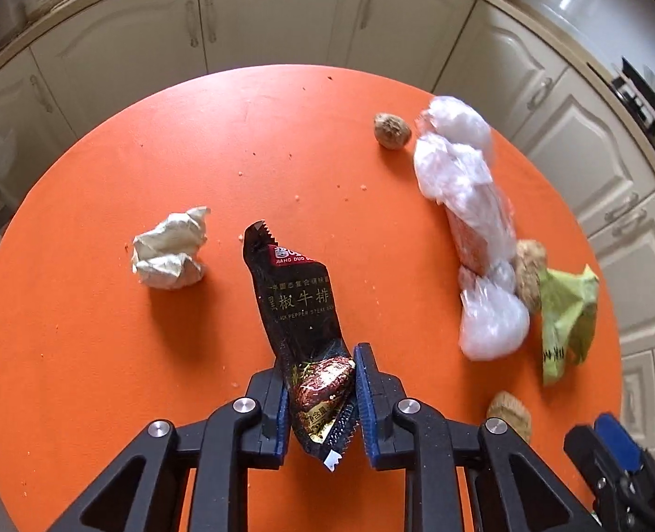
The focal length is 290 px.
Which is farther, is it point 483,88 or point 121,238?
point 483,88

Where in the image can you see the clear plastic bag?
(463,184)

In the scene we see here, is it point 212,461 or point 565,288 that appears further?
point 565,288

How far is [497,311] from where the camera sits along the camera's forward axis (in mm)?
125

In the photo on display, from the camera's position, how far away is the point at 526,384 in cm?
14.2

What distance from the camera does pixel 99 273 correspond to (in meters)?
0.133

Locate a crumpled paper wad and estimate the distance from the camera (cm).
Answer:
[169, 249], 12.1 cm

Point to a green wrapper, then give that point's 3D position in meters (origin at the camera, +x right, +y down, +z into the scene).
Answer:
[566,315], at (0.143, 0.028, 0.128)

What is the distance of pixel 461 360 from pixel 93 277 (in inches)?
8.66

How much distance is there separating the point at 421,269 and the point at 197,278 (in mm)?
122

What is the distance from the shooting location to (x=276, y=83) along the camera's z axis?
21.0cm

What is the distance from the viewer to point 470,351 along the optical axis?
12.4cm

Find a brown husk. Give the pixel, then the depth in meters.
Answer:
(392, 130), 0.175 meters

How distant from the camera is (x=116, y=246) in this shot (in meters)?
0.141

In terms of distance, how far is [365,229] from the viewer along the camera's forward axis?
0.542 ft

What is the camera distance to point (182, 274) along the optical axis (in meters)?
0.119

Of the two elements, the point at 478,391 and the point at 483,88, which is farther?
the point at 483,88

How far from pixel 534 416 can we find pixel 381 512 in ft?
0.380

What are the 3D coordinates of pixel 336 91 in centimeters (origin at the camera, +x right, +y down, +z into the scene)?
(0.8, -14.8, 21.4)

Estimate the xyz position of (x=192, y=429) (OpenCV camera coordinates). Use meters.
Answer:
(-0.041, 0.049, 0.071)

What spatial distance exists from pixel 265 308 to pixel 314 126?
0.492 feet
